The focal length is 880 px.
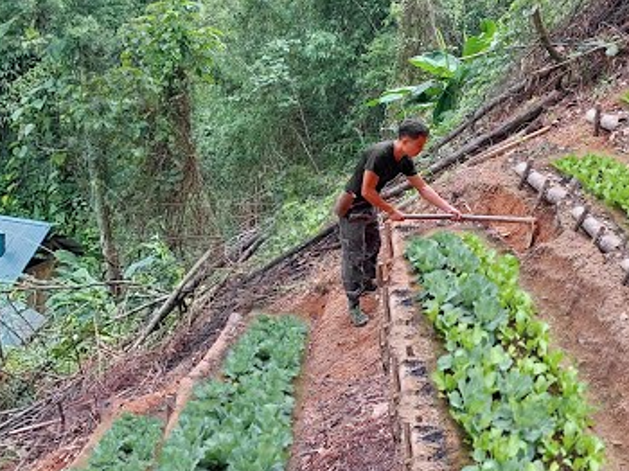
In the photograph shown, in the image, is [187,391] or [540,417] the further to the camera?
[187,391]

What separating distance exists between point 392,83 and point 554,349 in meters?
10.6

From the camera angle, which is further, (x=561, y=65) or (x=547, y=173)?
(x=561, y=65)

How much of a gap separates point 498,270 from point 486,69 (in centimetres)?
694

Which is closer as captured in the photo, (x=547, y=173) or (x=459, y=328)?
(x=459, y=328)

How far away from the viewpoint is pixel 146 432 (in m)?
6.89

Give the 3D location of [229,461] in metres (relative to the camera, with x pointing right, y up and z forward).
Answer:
(-0.55, -1.44, 5.59)

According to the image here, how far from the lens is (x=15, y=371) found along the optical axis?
33.7ft

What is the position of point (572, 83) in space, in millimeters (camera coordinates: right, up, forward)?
(3313, 1953, 11350)

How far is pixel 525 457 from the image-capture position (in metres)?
4.32

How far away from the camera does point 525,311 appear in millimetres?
6112

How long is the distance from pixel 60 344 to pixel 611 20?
339 inches

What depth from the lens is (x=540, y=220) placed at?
8.34 meters

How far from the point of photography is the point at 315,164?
16.9 m

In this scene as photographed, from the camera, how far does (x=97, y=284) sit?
10932mm

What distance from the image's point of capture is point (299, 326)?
336 inches

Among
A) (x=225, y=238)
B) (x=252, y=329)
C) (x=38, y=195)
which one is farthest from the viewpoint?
(x=38, y=195)

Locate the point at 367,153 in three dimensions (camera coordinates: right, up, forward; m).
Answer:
(0.41, 0.64, 6.83)

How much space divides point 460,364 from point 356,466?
0.91m

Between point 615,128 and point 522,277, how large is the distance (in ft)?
9.87

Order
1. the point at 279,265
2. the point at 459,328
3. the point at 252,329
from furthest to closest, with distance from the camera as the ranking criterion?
the point at 279,265, the point at 252,329, the point at 459,328

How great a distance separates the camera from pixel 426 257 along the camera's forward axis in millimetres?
7858

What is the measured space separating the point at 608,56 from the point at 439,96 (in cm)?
330
